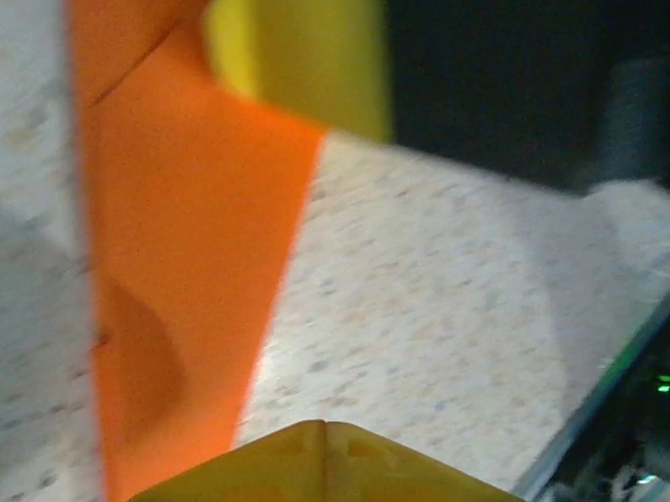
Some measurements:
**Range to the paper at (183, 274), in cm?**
10.4 centimeters

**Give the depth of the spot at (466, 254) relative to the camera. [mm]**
174 millimeters

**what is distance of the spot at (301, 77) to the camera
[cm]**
8.4 centimeters

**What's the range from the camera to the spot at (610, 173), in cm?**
8.6 centimeters

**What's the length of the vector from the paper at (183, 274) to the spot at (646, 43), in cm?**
8.8 centimeters

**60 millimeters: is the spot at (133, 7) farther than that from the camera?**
yes

